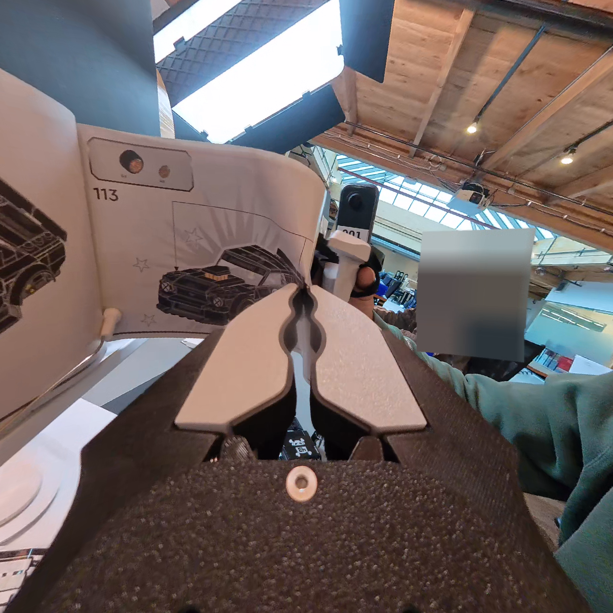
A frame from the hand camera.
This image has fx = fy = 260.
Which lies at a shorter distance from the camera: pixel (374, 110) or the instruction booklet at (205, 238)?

The instruction booklet at (205, 238)

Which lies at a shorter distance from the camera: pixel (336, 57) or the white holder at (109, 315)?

The white holder at (109, 315)

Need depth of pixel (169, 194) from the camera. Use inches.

Roughly 5.8 in

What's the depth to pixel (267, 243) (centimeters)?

Roughly 14.6 cm

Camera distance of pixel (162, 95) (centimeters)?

Roughly 25.2 cm

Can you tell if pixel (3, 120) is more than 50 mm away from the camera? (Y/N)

Y

